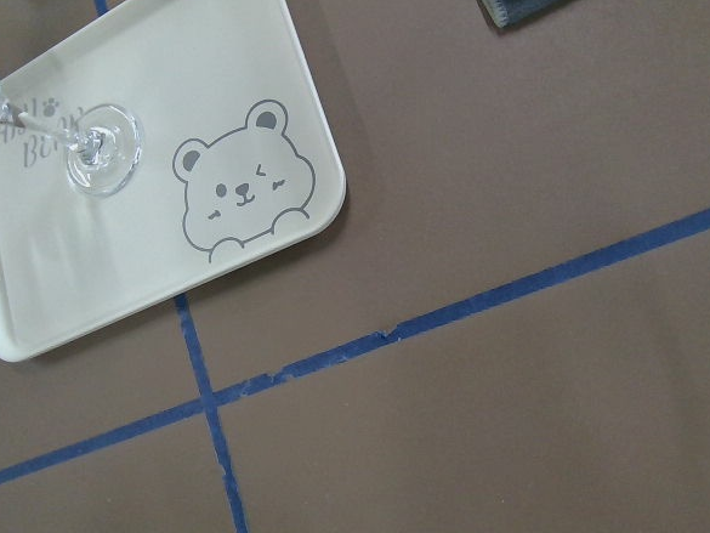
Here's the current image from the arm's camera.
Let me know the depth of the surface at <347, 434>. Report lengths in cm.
~33.8cm
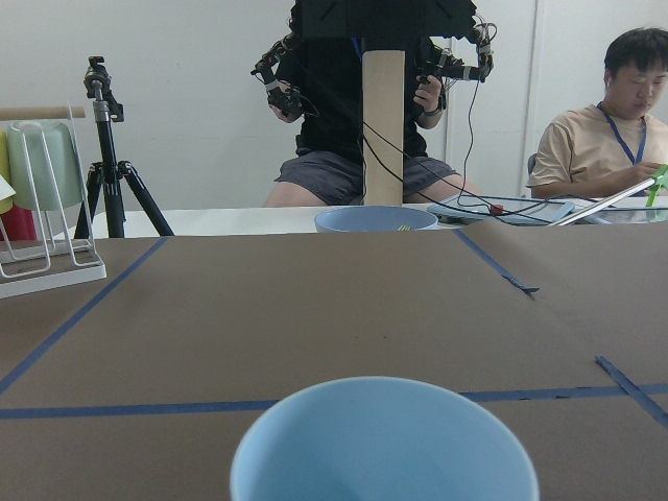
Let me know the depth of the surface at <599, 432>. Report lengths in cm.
~26.3cm
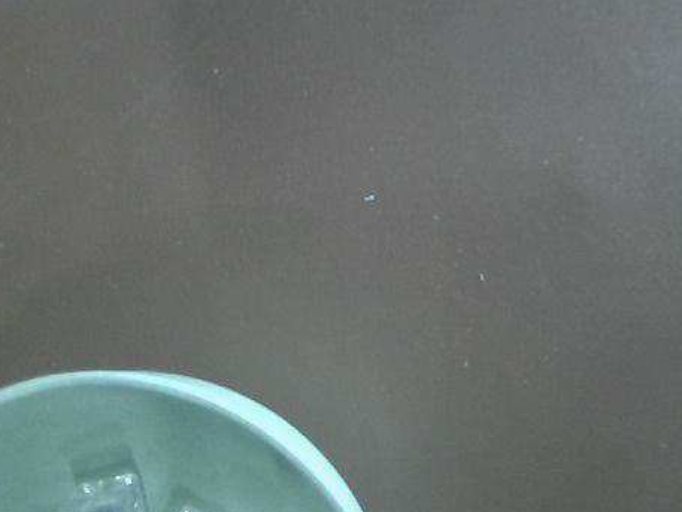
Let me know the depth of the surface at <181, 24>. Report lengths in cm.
~20.8cm
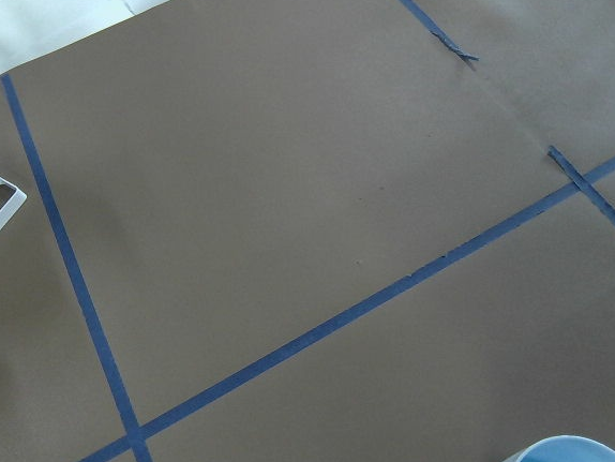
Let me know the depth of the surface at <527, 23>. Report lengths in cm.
~49.6cm
